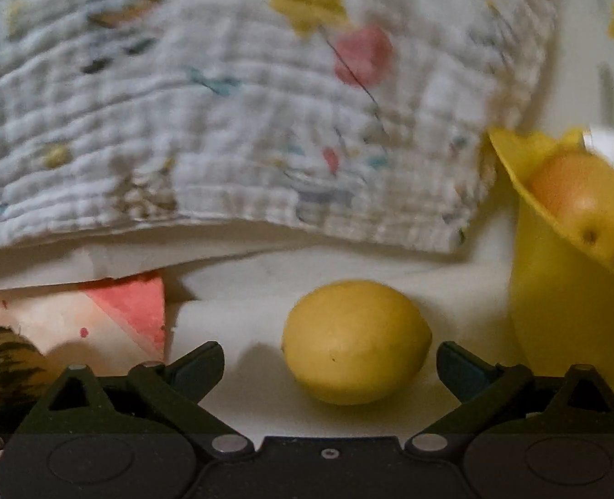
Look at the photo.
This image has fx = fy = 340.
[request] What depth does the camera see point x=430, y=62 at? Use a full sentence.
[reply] Point x=430, y=62 appears at a camera distance of 116 millimetres.
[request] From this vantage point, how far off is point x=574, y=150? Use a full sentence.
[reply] The distance between the lens and point x=574, y=150 is 115 millimetres.
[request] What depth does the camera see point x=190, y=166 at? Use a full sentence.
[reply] In camera coordinates, point x=190, y=166 has a depth of 135 millimetres.
